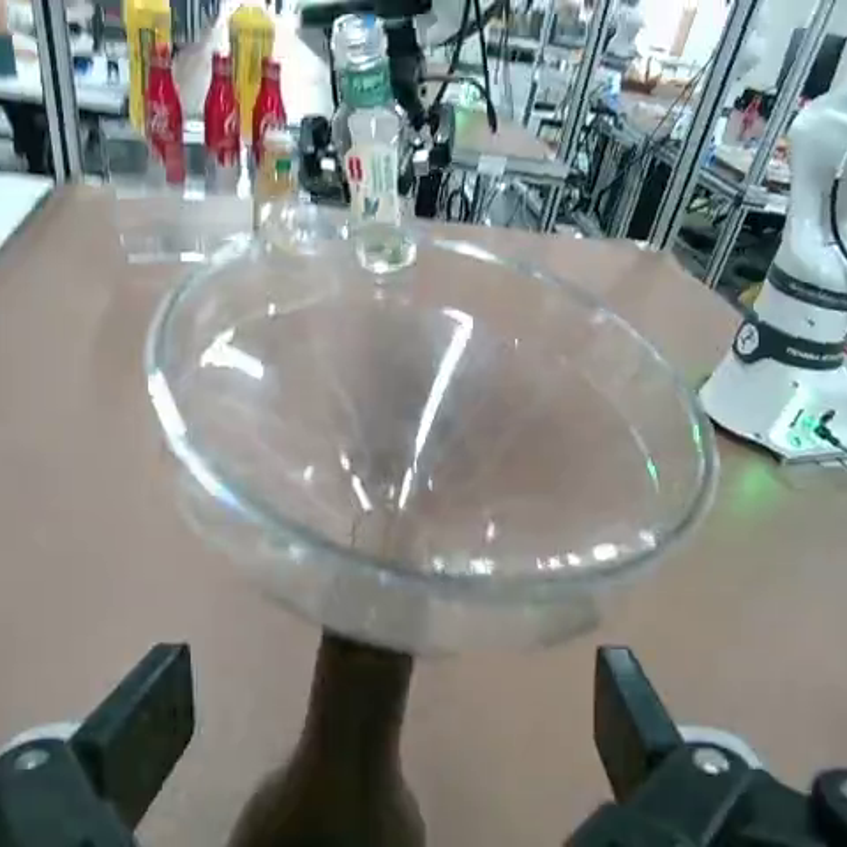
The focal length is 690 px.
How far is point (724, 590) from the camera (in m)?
0.644
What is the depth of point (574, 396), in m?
0.239
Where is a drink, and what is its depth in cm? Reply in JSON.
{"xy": [161, 97], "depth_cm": 100.4}
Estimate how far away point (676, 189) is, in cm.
166.4
